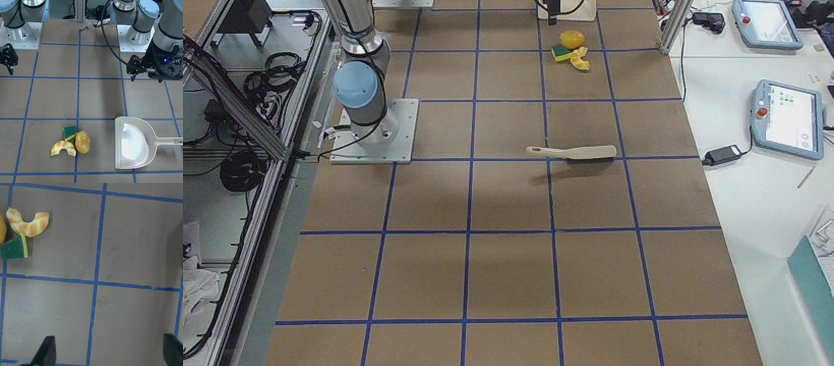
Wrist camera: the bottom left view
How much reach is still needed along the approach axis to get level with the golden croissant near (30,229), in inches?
11.5 inches
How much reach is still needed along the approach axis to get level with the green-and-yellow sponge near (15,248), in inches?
11.2 inches
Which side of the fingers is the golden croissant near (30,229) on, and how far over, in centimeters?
Left by 17.5 centimeters
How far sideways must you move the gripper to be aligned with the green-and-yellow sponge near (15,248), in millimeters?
Left by 212 millimeters
